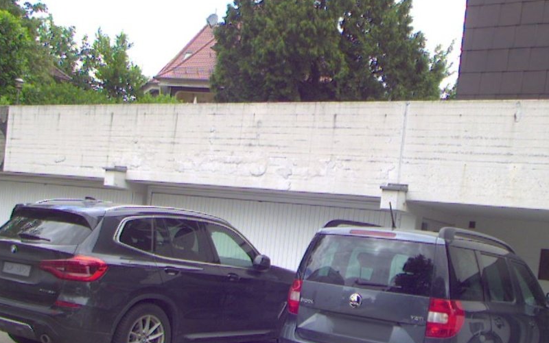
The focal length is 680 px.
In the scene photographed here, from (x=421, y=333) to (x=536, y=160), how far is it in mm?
4315

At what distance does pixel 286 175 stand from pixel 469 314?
568cm

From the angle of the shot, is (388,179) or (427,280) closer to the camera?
(427,280)

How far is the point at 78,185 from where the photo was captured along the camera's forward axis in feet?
45.3

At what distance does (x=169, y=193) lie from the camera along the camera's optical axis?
1247 cm

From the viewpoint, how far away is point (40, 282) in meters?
6.14

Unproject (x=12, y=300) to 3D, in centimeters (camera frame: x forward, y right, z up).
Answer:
(637, -247, -117)

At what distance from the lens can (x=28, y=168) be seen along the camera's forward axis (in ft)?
45.2

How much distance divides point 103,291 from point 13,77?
11747mm

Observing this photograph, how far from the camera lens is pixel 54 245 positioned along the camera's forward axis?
20.3 feet

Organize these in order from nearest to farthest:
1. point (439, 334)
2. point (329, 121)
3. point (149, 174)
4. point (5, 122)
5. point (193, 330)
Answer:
point (439, 334)
point (193, 330)
point (329, 121)
point (149, 174)
point (5, 122)

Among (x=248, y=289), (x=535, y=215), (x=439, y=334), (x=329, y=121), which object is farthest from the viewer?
(x=329, y=121)

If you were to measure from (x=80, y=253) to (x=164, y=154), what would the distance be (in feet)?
18.8

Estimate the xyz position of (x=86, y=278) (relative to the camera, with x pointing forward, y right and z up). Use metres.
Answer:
(6.13, -1.70, -0.93)

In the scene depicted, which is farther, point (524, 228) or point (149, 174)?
point (149, 174)

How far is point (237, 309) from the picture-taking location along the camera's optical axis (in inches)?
304

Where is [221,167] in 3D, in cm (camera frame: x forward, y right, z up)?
(1113, -85, 6)

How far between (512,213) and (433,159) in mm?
1275

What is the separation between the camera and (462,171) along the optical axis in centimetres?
892

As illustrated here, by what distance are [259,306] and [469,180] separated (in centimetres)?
320

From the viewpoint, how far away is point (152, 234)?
688 centimetres

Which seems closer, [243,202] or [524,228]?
[524,228]

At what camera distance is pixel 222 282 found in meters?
7.49
